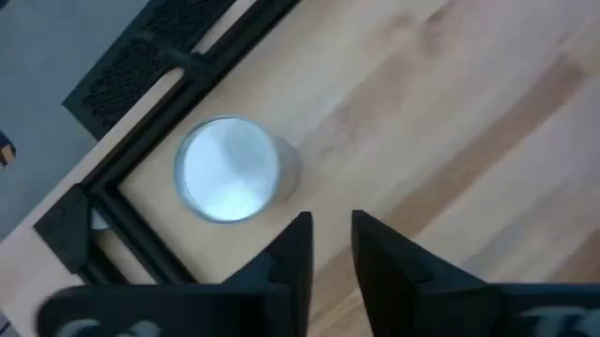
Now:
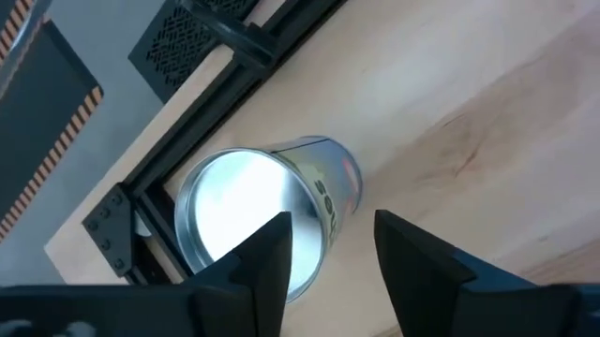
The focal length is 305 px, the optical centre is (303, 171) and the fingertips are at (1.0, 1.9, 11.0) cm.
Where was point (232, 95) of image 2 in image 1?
[179, 105]
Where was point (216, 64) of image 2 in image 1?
[167, 82]
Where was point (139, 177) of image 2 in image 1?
[94, 179]
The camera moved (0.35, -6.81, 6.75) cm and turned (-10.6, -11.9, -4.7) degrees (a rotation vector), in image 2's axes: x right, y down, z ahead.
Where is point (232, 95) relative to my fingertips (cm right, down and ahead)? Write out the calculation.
Same point in image 1: (179, 105)
Lens distortion: small
Without the rotation = (179, 105) rotated by (10.6, 11.9, 4.7) degrees = (251, 41)
Disparity in y = 41 - 95 = -54 px
Pixels from centre = 41 - 171 = -130 px
Depth = (focal length * move down - pixels from centre * move ahead) / disparity = (305 * (-6.81) - (-130) * 6.75) / (-54) = (-2077.05 - (-877.5)) / (-54) = -1199.55 / (-54) = 22.2 cm
Right of the camera = (x - centre x) * depth / focal length = (232 - 303) * 22.2 / 305 = -5.2 cm
Down from the camera = (y - centre y) * depth / focal length = (95 - 171) * 22.2 / 305 = -5.5 cm
From the fingertips = (right, down, depth) - fingertips = (-5.2, -5.5, 22.2) - (1.0, 1.9, 11.0) = (-6.2, -7.4, 11.2) cm
Would the fingertips close on that exact spot? no
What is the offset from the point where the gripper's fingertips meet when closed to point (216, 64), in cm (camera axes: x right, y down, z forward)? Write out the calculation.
Same point in image 1: (167, 82)
Lens distortion: small
Without the rotation = (167, 82) rotated by (10.6, 11.9, 4.7) degrees = (240, 16)
Disparity in y = 16 - 64 = -48 px
Pixels from centre = 16 - 171 = -155 px
Depth = (focal length * move down - pixels from centre * move ahead) / disparity = (305 * (-6.81) - (-155) * 6.75) / (-48) = (-2077.05 - (-1046.25)) / (-48) = -1030.8 / (-48) = 21.5 cm
Right of the camera = (x - centre x) * depth / focal length = (216 - 303) * 21.5 / 305 = -6.1 cm
Down from the camera = (y - centre y) * depth / focal length = (64 - 171) * 21.5 / 305 = -7.5 cm
From the fingertips = (right, down, depth) - fingertips = (-6.1, -7.5, 21.5) - (1.0, 1.9, 11.0) = (-7.1, -9.4, 10.5) cm
Would the fingertips close on that exact spot? no
